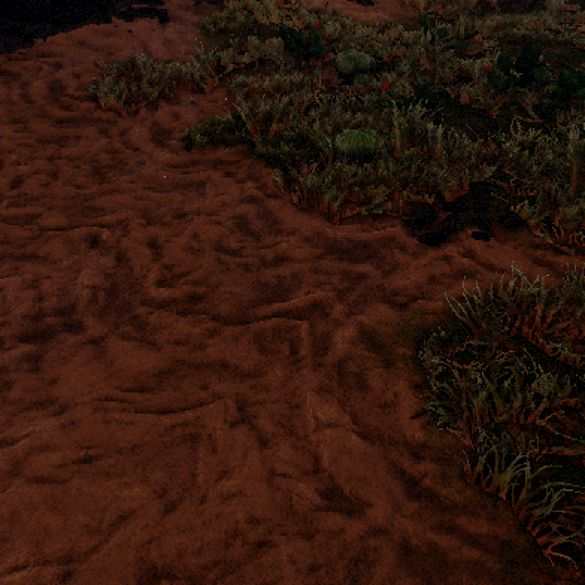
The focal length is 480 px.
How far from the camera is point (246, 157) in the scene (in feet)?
11.2

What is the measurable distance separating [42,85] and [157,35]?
1.59m

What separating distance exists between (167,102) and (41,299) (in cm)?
266

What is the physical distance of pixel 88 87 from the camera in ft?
15.1

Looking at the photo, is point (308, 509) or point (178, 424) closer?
point (308, 509)

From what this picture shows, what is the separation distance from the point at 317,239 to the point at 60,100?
320cm

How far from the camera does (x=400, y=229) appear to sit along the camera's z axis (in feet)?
8.49

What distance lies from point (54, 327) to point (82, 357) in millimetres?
270

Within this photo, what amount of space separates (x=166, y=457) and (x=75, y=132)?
3.22m

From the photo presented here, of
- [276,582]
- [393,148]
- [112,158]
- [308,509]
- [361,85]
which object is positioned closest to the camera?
[276,582]

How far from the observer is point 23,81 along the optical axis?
462cm

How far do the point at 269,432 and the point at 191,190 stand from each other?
195 cm

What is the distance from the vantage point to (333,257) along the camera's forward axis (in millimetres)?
2474

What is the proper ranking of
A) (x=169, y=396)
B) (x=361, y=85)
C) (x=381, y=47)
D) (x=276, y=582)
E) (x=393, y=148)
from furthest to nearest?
(x=381, y=47) → (x=361, y=85) → (x=393, y=148) → (x=169, y=396) → (x=276, y=582)

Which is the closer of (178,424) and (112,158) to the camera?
(178,424)

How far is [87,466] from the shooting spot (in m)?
1.68

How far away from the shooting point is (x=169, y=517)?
5.00 ft

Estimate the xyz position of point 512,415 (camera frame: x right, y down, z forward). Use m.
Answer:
(0.77, 0.42, 1.63)

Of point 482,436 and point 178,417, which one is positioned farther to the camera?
point 178,417

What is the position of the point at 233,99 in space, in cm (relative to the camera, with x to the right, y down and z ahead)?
(-53, -179, 437)

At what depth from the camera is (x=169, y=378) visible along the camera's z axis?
1955 mm

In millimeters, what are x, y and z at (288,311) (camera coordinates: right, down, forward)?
(-10, 81, 2184)

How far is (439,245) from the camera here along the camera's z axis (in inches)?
97.6
